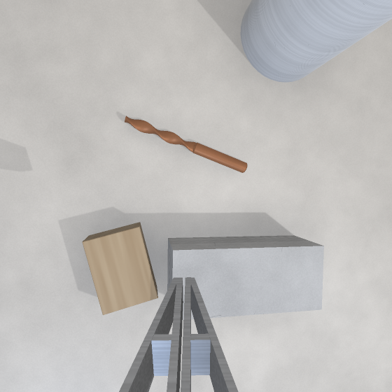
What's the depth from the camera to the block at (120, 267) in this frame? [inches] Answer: 7.0 in from the camera.
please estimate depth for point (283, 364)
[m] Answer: 0.226 m.
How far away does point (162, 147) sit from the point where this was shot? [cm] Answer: Maybe 20.1 cm.
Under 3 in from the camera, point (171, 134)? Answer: No
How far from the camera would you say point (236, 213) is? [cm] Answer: Point (236, 213) sits about 21.3 cm away.
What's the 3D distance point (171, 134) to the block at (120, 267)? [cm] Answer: I get 9.6 cm.
